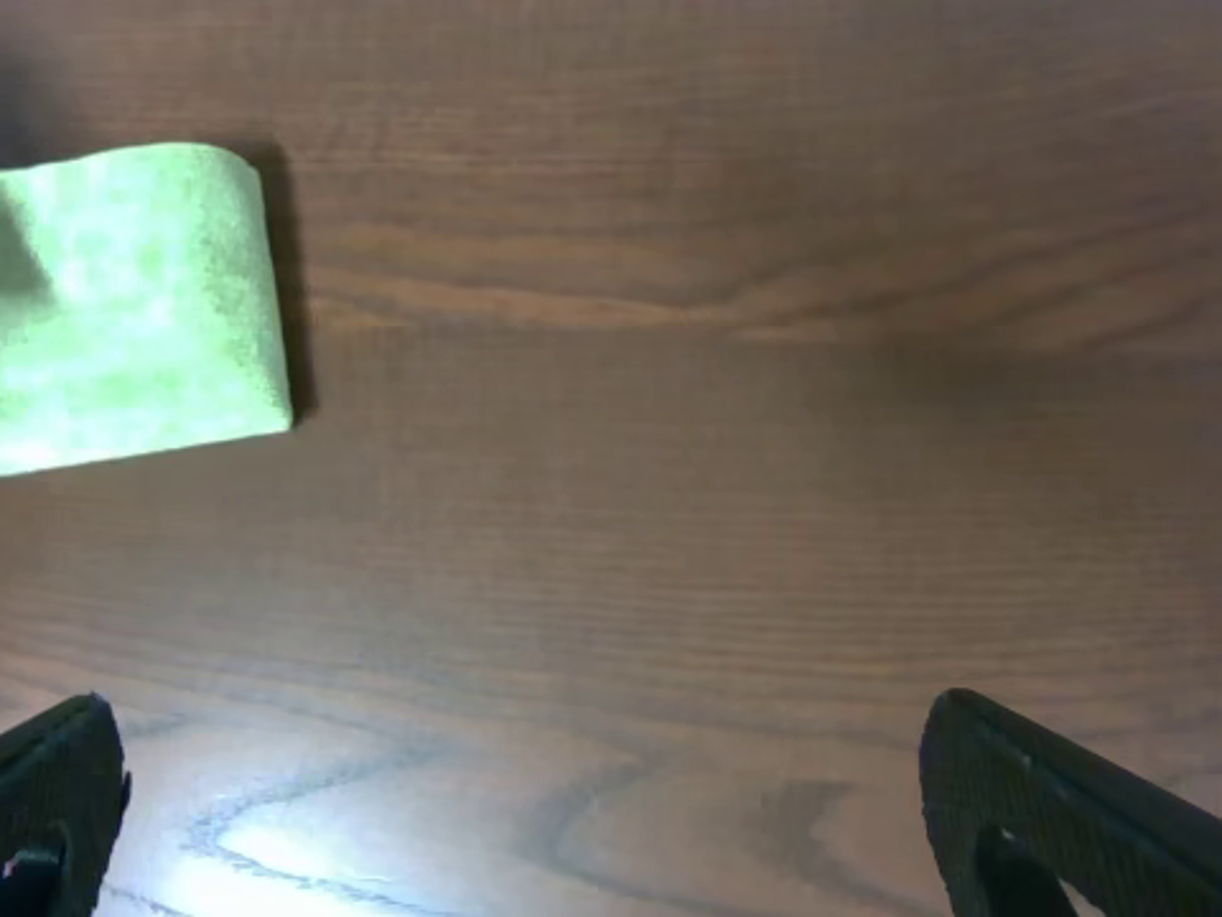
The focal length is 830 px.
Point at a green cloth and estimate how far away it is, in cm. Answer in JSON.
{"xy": [95, 278], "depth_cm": 34.5}
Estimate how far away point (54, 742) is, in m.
0.083
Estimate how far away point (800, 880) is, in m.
0.313
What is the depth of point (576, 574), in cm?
34.5
